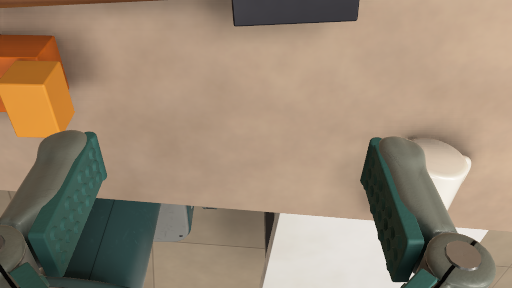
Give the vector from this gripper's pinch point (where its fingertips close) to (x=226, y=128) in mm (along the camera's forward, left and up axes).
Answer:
(374, 27, 20)

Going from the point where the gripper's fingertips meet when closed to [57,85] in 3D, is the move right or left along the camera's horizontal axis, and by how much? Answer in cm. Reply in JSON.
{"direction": "left", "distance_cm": 16.6}

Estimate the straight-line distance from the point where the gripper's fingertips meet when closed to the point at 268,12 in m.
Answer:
0.25

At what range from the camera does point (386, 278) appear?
48.06 inches

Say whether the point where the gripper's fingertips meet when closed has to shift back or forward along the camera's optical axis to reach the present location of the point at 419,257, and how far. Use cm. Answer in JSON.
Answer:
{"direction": "back", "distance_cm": 2.2}

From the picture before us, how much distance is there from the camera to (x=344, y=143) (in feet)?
1.67

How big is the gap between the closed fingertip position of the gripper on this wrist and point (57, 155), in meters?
0.04

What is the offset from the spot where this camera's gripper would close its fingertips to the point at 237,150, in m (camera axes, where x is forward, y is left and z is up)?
(0.395, 0.016, -0.005)

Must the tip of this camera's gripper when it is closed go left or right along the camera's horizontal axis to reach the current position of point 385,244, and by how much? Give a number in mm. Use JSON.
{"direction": "right", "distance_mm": 35}

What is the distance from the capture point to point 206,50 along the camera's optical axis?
1.419 feet

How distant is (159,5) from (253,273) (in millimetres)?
1656

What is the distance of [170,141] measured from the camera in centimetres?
50.6

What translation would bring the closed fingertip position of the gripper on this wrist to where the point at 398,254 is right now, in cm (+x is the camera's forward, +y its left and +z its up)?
(-2.5, -3.6, -2.1)

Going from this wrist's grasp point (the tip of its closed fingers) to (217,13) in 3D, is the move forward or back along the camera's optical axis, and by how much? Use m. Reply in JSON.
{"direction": "forward", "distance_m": 0.288}

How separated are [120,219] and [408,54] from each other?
54.6 centimetres

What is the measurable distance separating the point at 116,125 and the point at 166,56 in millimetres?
108

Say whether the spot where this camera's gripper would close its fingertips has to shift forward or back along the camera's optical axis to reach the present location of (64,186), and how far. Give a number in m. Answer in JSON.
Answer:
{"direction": "back", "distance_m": 0.021}

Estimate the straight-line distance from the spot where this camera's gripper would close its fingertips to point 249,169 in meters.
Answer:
0.41

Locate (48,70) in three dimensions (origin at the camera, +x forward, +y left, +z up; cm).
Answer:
(37.5, 17.6, 6.2)

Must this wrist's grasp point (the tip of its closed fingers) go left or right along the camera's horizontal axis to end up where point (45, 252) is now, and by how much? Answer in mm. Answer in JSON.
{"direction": "left", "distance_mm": 38}
